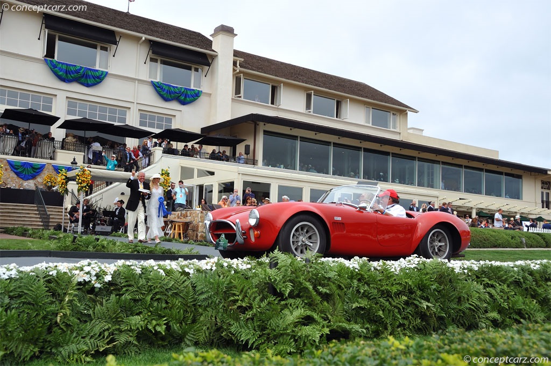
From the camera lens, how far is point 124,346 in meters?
4.60

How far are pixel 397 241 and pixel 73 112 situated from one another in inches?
1017

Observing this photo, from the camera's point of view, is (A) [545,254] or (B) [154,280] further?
(A) [545,254]

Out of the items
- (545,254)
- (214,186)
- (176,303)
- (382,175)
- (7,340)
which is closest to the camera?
(7,340)

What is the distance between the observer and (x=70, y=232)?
17.7 meters

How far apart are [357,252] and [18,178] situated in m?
20.8

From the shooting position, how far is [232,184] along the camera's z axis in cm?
2359

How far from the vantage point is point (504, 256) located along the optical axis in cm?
1418

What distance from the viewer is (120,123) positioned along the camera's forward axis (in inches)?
1232

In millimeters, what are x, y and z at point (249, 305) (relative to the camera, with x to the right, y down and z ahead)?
(-261, 1248, 4957)

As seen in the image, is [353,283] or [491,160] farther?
[491,160]

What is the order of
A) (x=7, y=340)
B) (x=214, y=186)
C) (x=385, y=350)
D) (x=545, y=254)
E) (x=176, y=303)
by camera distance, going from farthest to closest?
1. (x=214, y=186)
2. (x=545, y=254)
3. (x=176, y=303)
4. (x=7, y=340)
5. (x=385, y=350)

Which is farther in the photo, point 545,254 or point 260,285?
point 545,254

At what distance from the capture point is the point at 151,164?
2642 cm

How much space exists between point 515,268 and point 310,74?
37.1 metres

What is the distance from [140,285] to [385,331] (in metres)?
2.73

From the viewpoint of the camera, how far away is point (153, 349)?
15.3ft

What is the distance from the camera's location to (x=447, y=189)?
40125 mm

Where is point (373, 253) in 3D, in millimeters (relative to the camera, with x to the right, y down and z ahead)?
(1797, 1292, 8945)

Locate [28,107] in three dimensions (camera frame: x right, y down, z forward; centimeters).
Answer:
(-1461, -444, 2873)

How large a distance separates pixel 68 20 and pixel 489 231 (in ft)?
87.1

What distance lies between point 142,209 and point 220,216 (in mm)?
5335

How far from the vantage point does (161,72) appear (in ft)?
109
